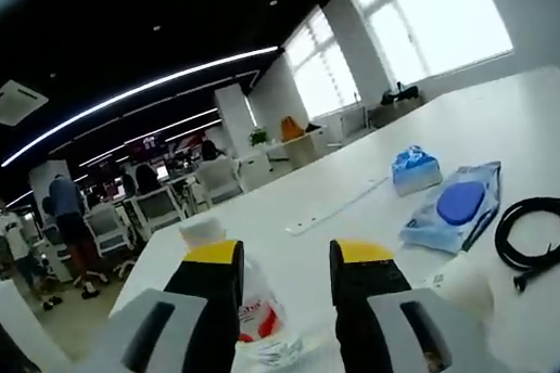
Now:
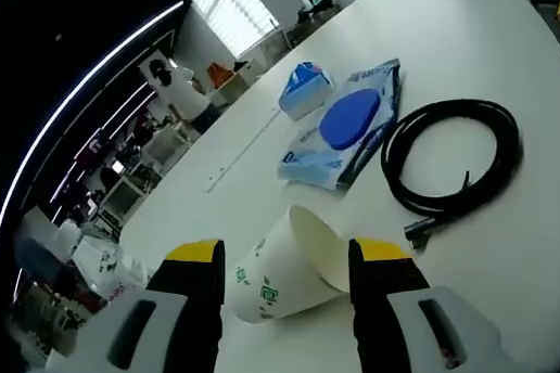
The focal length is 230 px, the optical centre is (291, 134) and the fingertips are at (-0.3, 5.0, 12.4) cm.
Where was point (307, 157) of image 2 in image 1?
[428, 226]
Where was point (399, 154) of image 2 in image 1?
[505, 231]
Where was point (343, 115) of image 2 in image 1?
[457, 198]
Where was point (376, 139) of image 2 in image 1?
[486, 220]
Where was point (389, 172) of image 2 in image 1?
[498, 243]
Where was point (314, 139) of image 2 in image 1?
[432, 213]
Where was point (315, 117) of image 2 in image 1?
[431, 196]
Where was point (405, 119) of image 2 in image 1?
[509, 209]
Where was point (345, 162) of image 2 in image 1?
[466, 233]
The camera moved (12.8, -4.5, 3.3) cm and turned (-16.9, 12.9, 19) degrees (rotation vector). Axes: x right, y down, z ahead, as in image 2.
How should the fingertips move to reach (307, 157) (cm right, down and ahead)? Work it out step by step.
Match in image 1: (428, 226)
Lens distortion: too large to triangulate
Depth by eye ~ 29.0 cm
Right of the camera = (x - centre x) * depth / focal length = (307 - 291) * 29.0 / 230 = 2.0 cm
Down from the camera = (y - centre y) * depth / focal length = (157 - 134) * 29.0 / 230 = 2.9 cm
From the fingertips = (right, down, depth) - fingertips = (2.0, 2.9, 29.0) - (-0.3, 5.0, 12.4) = (2.3, -2.1, 16.6) cm
Would the fingertips close on that exact spot? no
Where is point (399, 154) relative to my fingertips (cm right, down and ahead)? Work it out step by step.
Match in image 1: (505, 231)
Lens distortion: too large to triangulate
Depth by eye ~ 20.5 cm
Right of the camera ~ 10.6 cm
Down from the camera ~ 2.0 cm
From the fingertips = (right, down, depth) - fingertips = (10.6, 2.0, 20.5) - (-0.3, 5.0, 12.4) = (10.9, -3.0, 8.1) cm
Would the fingertips close on that exact spot? no
